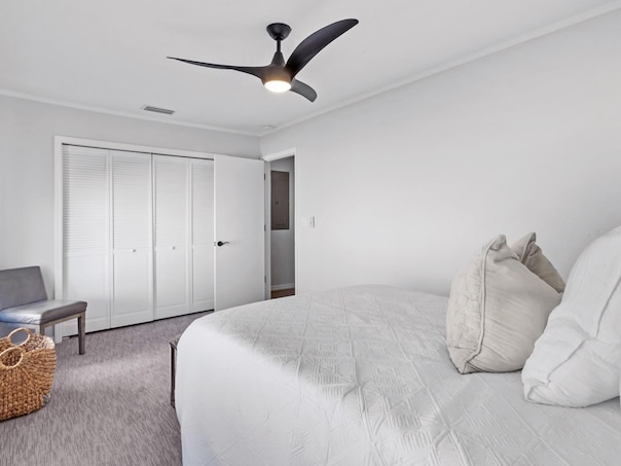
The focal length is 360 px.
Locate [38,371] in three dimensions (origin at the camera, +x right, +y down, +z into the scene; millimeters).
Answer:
(-1745, 890, 2314)

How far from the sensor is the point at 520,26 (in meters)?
2.26

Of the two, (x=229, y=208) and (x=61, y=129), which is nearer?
(x=61, y=129)

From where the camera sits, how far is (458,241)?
2798mm

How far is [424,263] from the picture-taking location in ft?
9.97

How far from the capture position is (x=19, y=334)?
10.5 feet

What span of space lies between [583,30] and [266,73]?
1887 millimetres

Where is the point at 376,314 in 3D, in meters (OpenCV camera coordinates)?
(0.36, 0.45, 2.01)

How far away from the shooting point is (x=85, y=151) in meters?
3.78

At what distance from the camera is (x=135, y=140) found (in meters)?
4.11

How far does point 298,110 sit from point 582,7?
8.30ft

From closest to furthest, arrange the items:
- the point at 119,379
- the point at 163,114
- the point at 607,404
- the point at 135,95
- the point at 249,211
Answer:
the point at 607,404 < the point at 119,379 < the point at 135,95 < the point at 163,114 < the point at 249,211

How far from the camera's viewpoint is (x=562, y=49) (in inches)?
88.9

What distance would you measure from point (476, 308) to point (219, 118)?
12.4 feet

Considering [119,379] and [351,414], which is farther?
[119,379]

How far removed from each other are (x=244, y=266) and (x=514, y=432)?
413cm

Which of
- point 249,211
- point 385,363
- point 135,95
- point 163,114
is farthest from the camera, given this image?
point 249,211

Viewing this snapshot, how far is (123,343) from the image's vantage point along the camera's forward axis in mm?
3577

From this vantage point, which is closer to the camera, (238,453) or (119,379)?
(238,453)

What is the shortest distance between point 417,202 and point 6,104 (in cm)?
382

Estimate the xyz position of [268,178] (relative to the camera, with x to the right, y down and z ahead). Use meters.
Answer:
(-0.59, -0.77, 5.12)

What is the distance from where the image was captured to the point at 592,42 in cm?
215

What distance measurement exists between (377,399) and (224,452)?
0.74m
